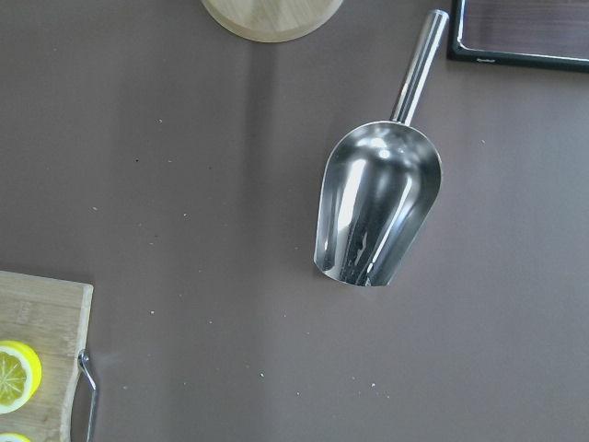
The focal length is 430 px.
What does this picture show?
It shows a tabletop seen from above with a shiny metal scoop, cut lemon on a wooden board, and a few other items partly in view at the edges.

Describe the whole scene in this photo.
A shiny metal scoop lies on a dull brownish-grey surface, with part of a round wooden object at the top edge and the corner of a dark, flat rectangular object at the top right. At the lower left is part of a wooden board with cut lemon on it, and a thin metal handle or rod beside it.

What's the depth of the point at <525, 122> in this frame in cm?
39.5 cm, roughly.

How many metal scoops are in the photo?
There is one metal scoop.

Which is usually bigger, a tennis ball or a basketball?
A basketball is usually bigger than a tennis ball.

